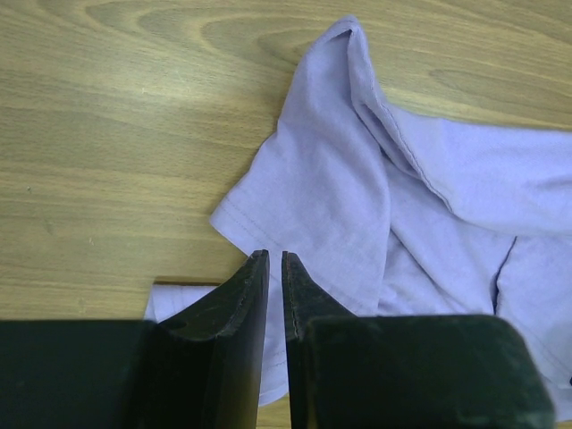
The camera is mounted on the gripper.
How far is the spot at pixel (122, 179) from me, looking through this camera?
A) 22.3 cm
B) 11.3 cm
A
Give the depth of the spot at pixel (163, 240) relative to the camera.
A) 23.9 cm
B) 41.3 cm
A
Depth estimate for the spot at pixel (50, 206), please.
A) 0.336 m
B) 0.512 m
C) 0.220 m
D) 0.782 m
C
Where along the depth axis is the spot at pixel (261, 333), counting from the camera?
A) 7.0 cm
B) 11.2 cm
B
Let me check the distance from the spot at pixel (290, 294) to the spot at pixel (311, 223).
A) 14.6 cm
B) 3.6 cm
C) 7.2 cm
A
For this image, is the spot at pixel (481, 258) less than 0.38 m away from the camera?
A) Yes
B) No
A
